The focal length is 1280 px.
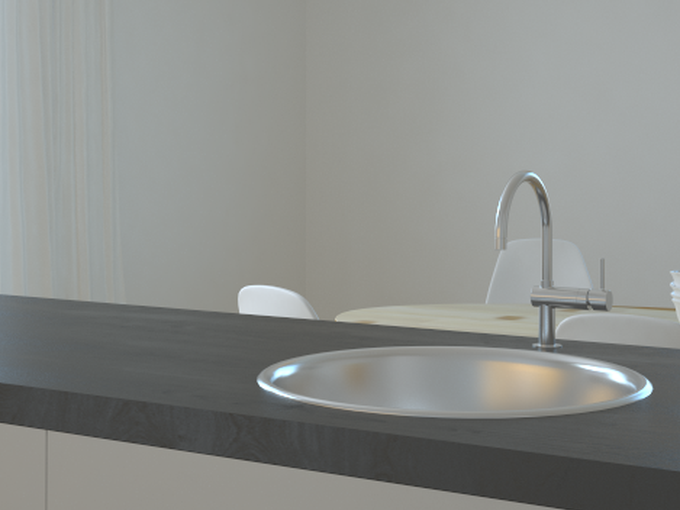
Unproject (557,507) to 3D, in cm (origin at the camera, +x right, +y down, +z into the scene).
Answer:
(17, 19, 102)

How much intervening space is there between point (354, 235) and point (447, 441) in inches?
184

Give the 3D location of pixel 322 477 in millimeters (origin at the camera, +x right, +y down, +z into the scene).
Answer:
(-15, 190, 1127)

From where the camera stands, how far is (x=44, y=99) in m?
4.23

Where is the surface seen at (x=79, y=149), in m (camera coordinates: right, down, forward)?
(-0.90, -0.36, 4.41)

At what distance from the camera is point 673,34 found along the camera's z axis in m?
4.93

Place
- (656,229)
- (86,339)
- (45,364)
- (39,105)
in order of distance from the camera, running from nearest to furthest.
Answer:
(45,364) → (86,339) → (39,105) → (656,229)

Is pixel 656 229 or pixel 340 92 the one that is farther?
pixel 340 92

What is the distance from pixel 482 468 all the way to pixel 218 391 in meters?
0.33

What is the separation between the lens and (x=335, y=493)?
1.12 m

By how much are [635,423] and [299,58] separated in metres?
4.74

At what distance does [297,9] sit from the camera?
571 centimetres

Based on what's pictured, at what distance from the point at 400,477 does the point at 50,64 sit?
3409mm

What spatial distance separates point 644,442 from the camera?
41.7 inches

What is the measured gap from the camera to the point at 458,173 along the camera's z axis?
543cm

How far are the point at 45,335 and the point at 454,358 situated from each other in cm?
53

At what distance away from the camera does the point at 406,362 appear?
1533 millimetres

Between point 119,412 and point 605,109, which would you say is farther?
point 605,109

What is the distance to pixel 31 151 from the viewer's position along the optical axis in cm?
419

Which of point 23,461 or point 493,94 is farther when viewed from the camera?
point 493,94

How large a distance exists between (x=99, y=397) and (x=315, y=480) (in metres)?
0.25

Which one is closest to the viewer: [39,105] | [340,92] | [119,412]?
[119,412]

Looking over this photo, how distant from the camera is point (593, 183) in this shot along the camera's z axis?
5135mm
